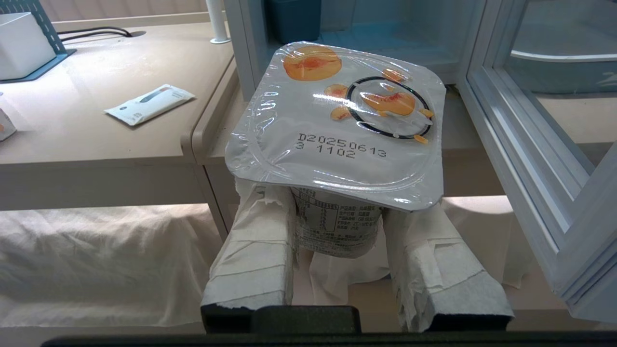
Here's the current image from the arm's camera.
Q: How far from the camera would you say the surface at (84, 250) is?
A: About 75.5 cm
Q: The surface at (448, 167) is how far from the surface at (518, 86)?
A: About 13.0 cm
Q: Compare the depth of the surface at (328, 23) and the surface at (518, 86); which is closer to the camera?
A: The surface at (518, 86)
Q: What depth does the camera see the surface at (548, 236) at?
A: About 24.2 cm
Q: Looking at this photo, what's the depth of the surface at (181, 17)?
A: About 94.4 cm
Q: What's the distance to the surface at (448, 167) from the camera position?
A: About 44.1 cm
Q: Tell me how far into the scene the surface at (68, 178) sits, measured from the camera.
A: About 45.9 cm
